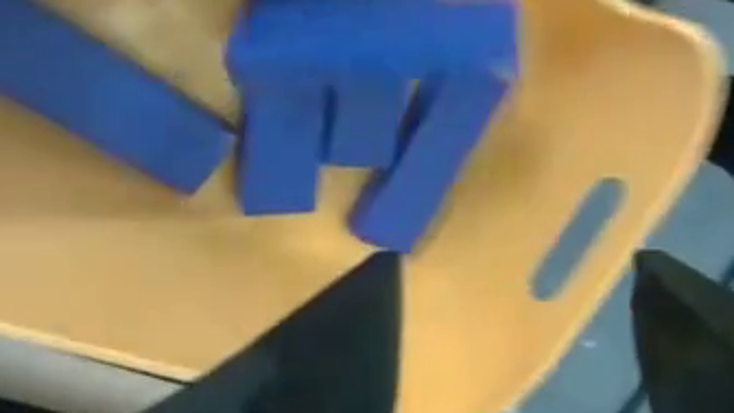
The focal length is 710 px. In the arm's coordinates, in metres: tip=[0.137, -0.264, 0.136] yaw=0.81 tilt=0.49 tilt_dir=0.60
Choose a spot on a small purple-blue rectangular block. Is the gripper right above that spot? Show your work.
Small purple-blue rectangular block: at (287, 105)
Where the gripper would land: (295, 62)
Gap right in the image ≈ -0.005 m
Gap up in the image ≈ -0.014 m
Image right, in the arm's axes = (cos(yaw), sin(yaw)) = (cos(0.81), sin(0.81)) = (0.689, 0.724)
Image up, in the arm's axes = (-sin(yaw), cos(yaw)) = (-0.724, 0.689)
Move = gap right × image right + gap up × image up = -0.005 × (0.689, 0.724) + (-0.014) × (-0.724, 0.689) = (0.007, -0.013) m
Goal = tip + move = (0.137, -0.264) + (0.007, -0.013) = (0.144, -0.277) m
Distance to move = √(0.007² + (-0.013)²) = 0.015 m
Lined up (within 0.02 m)? 0.015 < 0.02, so yes
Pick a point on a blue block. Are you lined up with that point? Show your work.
Blue block: at (14, 46)
Where the gripper would land: (295, 62)
Gap right in the image ≈ -0.072 m
Gap up in the image ≈ 0.014 m
Image right, in the arm's axes = (cos(yaw), sin(yaw)) = (cos(0.81), sin(0.81)) = (0.689, 0.724)
Image up, in the arm's axes = (-sin(yaw), cos(yaw)) = (-0.724, 0.689)
Move = gap right × image right + gap up × image up = -0.072 × (0.689, 0.724) + 0.014 × (-0.724, 0.689) = (-0.060, -0.042) m
Goal = tip + move = (0.137, -0.264) + (-0.060, -0.042) = (0.077, -0.306) m
Distance to move = √((-0.060)² + (-0.042)²) = 0.073 m
Lined up (within 0.02 m)? 0.073 ≥ 0.02, so no
